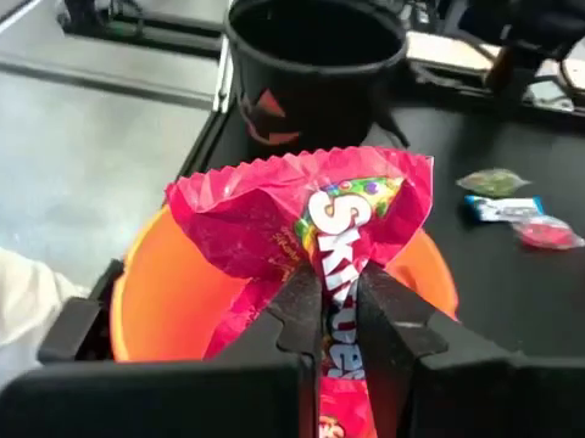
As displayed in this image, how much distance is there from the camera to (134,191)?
1.383 meters

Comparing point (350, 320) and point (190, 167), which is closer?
point (350, 320)

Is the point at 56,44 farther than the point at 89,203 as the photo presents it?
Yes

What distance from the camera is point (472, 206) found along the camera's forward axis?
412 mm

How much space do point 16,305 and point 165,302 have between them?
0.333 meters

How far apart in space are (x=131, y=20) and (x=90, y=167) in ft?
3.318

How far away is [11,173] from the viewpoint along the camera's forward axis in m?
1.388

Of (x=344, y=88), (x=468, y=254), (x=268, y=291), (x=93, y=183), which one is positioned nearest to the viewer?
(x=268, y=291)

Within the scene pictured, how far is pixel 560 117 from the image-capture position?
522 mm

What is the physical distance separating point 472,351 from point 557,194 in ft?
1.562

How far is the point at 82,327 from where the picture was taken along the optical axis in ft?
0.868

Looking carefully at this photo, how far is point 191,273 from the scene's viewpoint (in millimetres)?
256

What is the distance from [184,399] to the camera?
3.4 cm

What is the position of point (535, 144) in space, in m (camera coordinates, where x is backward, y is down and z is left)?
(-0.498, -0.096, -0.311)

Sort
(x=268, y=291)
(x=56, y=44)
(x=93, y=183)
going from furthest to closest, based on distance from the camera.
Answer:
1. (x=56, y=44)
2. (x=93, y=183)
3. (x=268, y=291)

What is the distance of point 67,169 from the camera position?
4.655 ft

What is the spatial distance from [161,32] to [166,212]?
447mm

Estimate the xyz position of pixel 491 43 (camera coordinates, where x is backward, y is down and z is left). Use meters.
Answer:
(-0.484, -0.219, -0.247)

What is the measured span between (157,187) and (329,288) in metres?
1.400

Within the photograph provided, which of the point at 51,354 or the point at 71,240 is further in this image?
the point at 71,240

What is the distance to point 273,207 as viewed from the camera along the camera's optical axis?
10.8 centimetres

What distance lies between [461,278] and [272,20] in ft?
1.100

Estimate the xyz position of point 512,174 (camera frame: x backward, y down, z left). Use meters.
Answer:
(-0.431, -0.049, -0.243)
